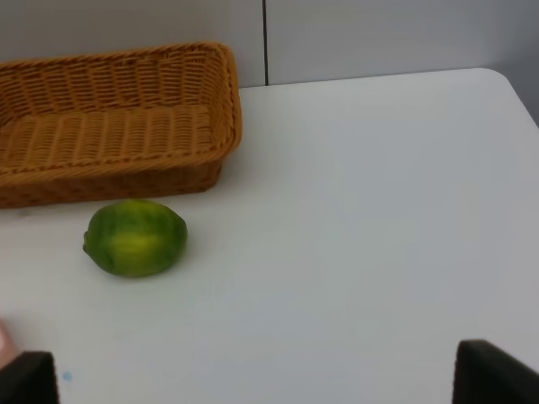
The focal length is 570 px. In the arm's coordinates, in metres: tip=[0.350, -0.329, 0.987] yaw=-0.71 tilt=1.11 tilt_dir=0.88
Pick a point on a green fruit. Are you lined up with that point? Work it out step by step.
Green fruit: at (135, 239)
Where the gripper would land if it went straight down: below the picture
Offset right in the picture ≈ -0.093 m
Offset up in the picture ≈ 0.239 m
Picture right, in the arm's axes = (cos(yaw), sin(yaw)) = (cos(-0.71), sin(-0.71)) = (0.758, -0.652)
Picture up, in the arm's axes = (-sin(yaw), cos(yaw)) = (0.652, 0.758)
Move = offset right × picture right + offset up × picture up = -0.093 × (0.758, -0.652) + 0.239 × (0.652, 0.758) = (0.085, 0.242) m
New position = tip + move = (0.350, -0.329) + (0.085, 0.242) = (0.435, -0.087) m
Length of the move = √(0.085² + 0.242²) = 0.256 m
Lined up (within 0.02 m)? 0.256 ≥ 0.02, so no
